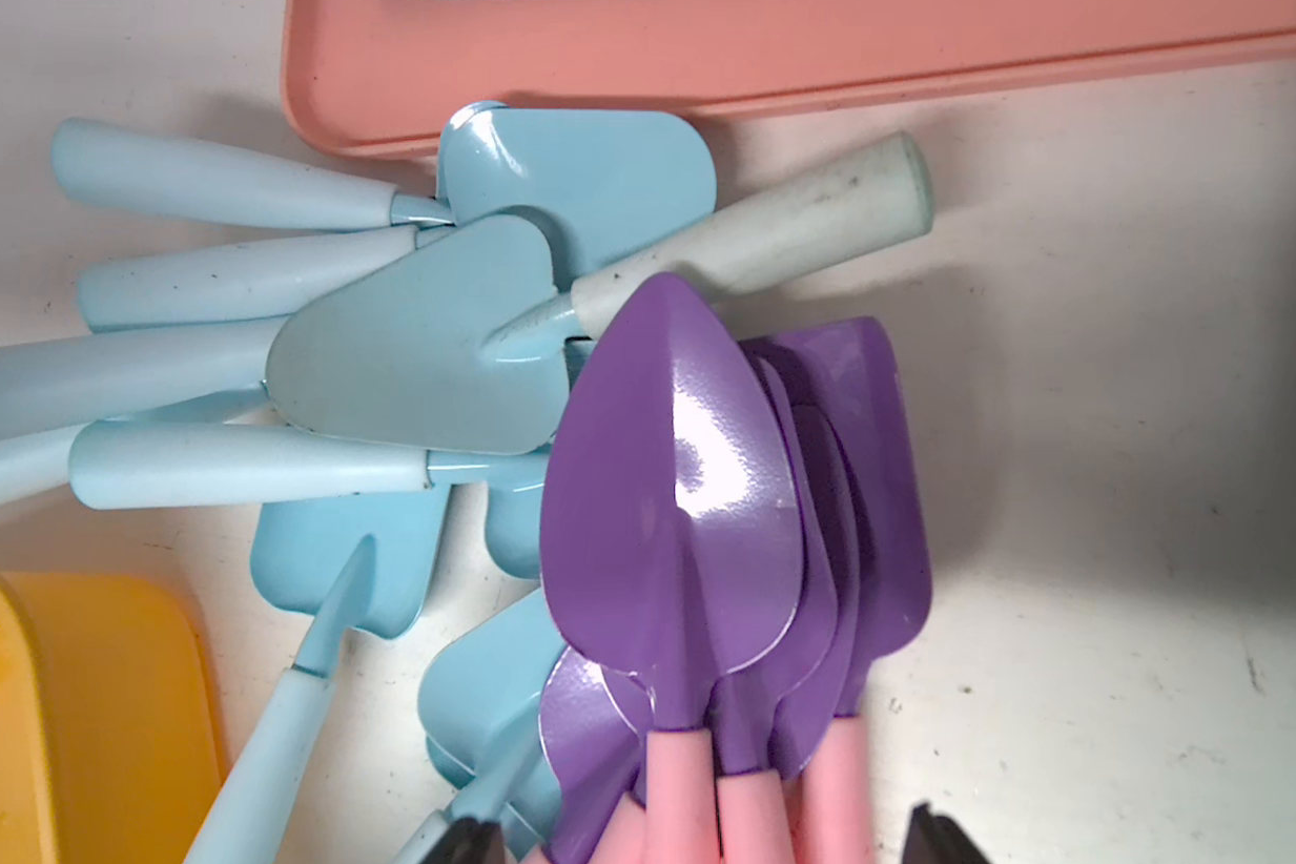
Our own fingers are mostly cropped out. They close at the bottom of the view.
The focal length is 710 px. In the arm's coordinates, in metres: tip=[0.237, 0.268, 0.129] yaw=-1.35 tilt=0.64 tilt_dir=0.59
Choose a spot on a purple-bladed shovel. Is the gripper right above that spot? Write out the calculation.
Purple-bladed shovel: pixel (667, 536)
Spot straight below the gripper: (793, 700)
Error right in the image ≈ -0.033 m
Error up in the image ≈ 0.040 m
Image right, in the arm's axes = (cos(yaw), sin(yaw)) = (cos(-1.35), sin(-1.35)) = (0.219, -0.976)
Image up, in the arm's axes = (-sin(yaw), cos(yaw)) = (0.976, 0.219)
Move = error right × image right + error up × image up = -0.033 × (0.219, -0.976) + 0.040 × (0.976, 0.219) = (0.032, 0.041) m
New position = tip + move = (0.237, 0.268) + (0.032, 0.041) = (0.269, 0.309) m
Length of the move = √(0.032² + 0.041²) = 0.052 m
Lined up (within 0.02 m)? 0.052 ≥ 0.02, so no
